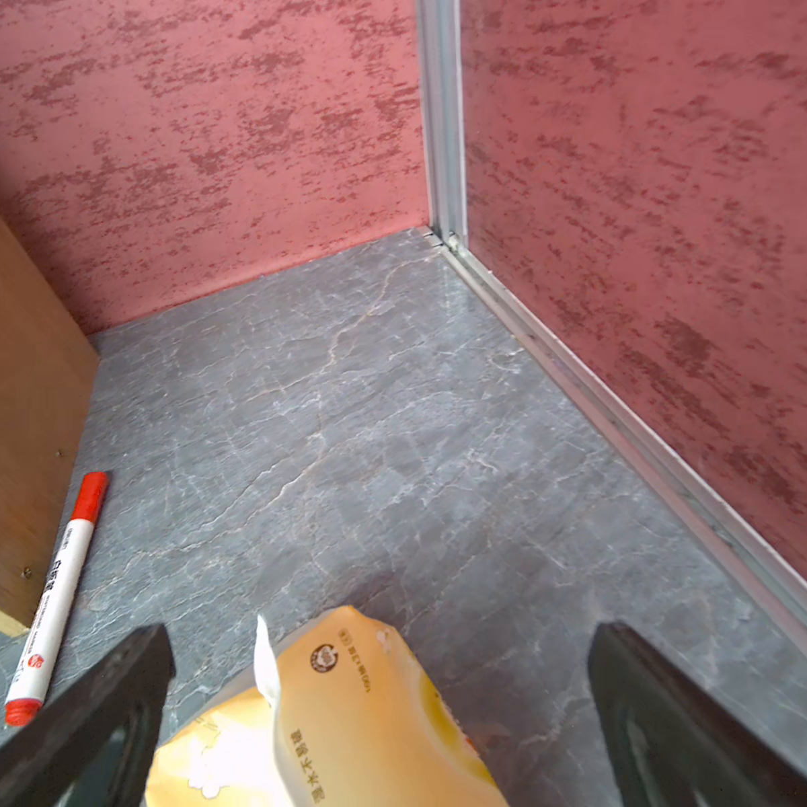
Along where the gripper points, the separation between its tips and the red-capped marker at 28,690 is 79 mm.
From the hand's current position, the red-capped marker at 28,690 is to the left.
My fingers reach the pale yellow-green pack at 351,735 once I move 9 mm left, 93 mm down and 36 mm forward.
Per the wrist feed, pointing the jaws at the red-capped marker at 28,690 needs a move down.
